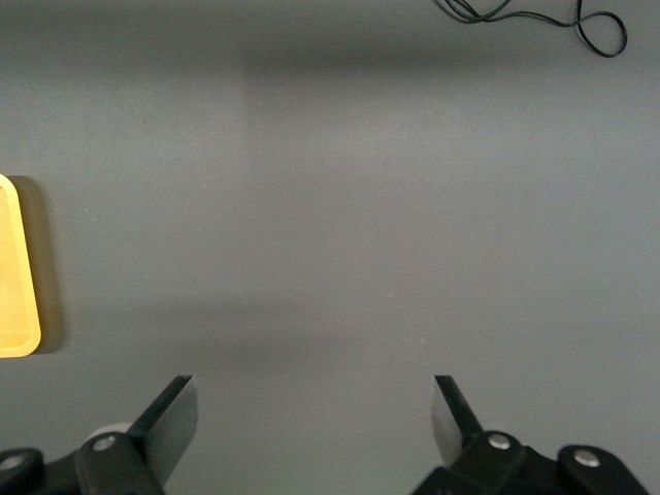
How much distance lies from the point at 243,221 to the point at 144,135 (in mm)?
179

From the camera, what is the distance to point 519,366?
23.92 inches

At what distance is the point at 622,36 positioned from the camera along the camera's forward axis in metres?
0.534

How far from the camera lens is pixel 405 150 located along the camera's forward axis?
0.555 metres

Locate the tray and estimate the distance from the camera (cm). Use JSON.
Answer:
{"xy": [15, 284], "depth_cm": 58.2}

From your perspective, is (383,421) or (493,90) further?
(383,421)

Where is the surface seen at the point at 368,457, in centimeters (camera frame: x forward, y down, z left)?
(63.3, 33.2, -5.7)

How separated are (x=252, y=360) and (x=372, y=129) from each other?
1.254 ft

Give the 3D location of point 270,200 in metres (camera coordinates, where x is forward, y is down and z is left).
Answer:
(0.566, -0.069, 0.088)

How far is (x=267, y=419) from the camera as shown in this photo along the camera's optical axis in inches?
24.44

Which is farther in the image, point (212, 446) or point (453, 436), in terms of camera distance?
point (212, 446)

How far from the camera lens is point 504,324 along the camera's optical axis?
0.597m

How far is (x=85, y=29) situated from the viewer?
0.528 m

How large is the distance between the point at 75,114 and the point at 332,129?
0.355m

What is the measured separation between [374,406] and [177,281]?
355mm

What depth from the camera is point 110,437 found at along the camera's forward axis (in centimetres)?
10.5

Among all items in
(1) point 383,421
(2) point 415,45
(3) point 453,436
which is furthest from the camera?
(1) point 383,421

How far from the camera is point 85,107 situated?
54.4cm
